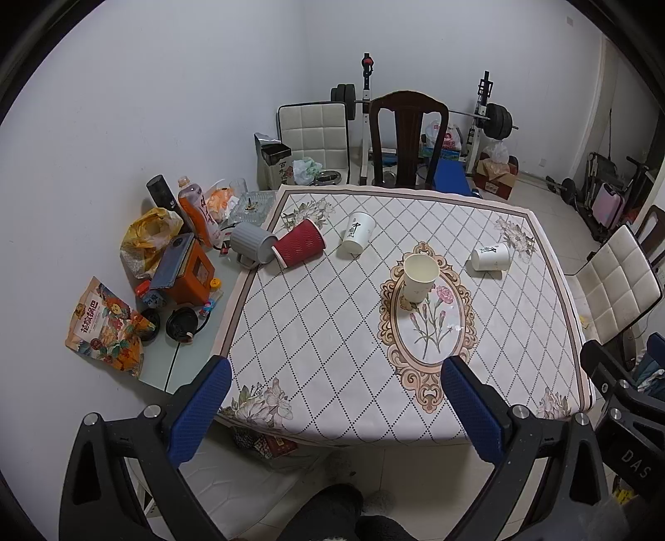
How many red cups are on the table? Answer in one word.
One

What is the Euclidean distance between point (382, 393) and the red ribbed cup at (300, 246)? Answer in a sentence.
Measured point to point, point (382, 393) and the red ribbed cup at (300, 246) are 35.9 centimetres apart.

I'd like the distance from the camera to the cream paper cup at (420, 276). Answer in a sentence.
In camera coordinates, the cream paper cup at (420, 276) has a depth of 47.6 centimetres.

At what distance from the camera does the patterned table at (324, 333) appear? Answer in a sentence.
In camera coordinates, the patterned table at (324, 333) has a depth of 50.9 centimetres.

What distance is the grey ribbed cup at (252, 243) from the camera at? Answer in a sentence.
The scene depth at the grey ribbed cup at (252, 243) is 57.5 centimetres.

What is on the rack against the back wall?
a barbell with weights

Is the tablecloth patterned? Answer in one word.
Yes

